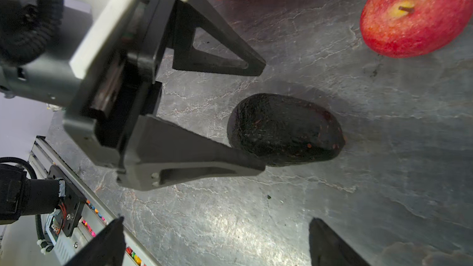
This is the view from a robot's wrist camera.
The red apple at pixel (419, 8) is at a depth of 12.6 cm.
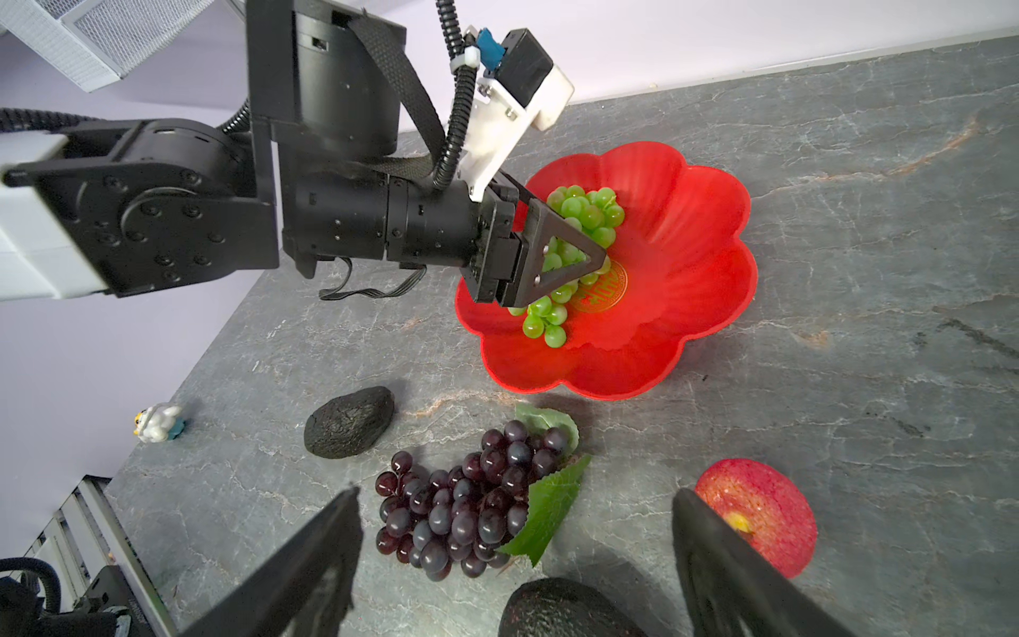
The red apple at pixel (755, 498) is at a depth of 18.3 cm.
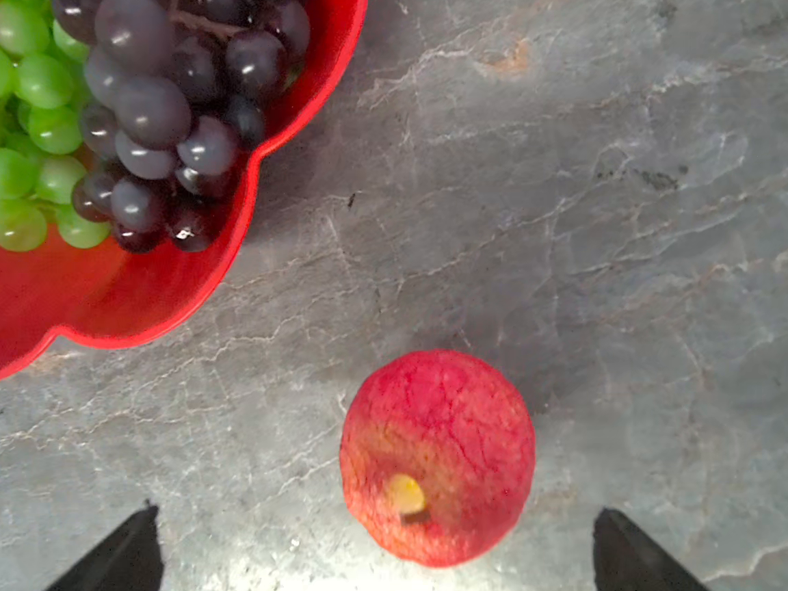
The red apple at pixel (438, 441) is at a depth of 11.6 cm.
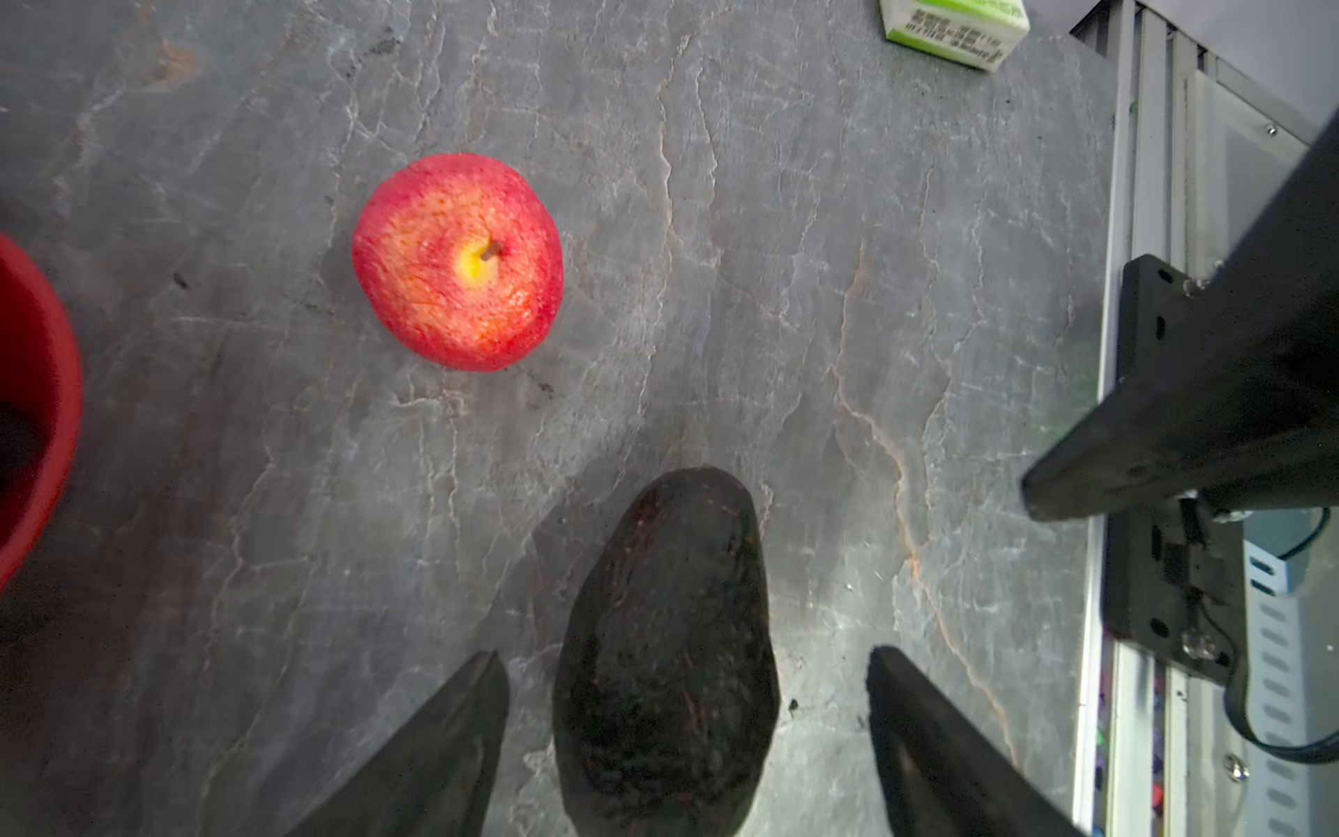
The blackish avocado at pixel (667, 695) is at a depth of 10.3 cm.
